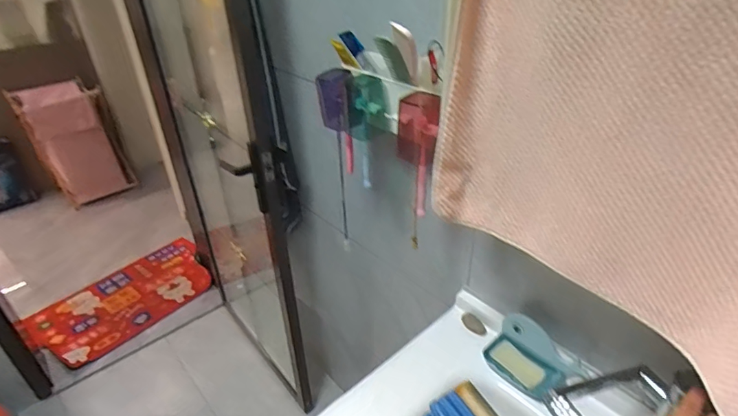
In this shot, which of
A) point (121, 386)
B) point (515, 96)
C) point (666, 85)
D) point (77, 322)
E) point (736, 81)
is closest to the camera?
point (736, 81)

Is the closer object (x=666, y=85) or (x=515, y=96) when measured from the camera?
(x=666, y=85)

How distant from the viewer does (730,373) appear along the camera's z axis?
14.86 inches

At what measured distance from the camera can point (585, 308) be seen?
2.416 ft

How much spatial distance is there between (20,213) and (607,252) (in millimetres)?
2648

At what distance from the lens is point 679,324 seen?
43.3cm

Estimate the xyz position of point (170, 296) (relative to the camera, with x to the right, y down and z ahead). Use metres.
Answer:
(-0.885, 0.395, 2.002)

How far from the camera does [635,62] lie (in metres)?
0.382

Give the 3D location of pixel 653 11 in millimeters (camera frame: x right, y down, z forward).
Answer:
(234, -161, 359)

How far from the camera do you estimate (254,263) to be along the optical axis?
2.016 m

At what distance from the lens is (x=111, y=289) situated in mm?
2035

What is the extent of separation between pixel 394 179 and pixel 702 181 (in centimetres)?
63.2

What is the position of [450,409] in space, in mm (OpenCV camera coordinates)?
(112, 277, 606)

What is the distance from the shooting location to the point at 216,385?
1.654 metres

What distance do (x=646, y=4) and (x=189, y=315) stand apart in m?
1.912

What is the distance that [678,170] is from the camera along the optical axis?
1.268 ft

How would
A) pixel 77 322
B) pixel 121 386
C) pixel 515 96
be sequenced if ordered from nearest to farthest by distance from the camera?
1. pixel 515 96
2. pixel 121 386
3. pixel 77 322

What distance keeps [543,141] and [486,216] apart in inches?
5.63

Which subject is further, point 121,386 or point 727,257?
point 121,386

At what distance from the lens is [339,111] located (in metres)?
0.830

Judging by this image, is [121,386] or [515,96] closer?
[515,96]

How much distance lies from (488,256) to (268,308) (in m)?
1.241

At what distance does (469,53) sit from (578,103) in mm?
138
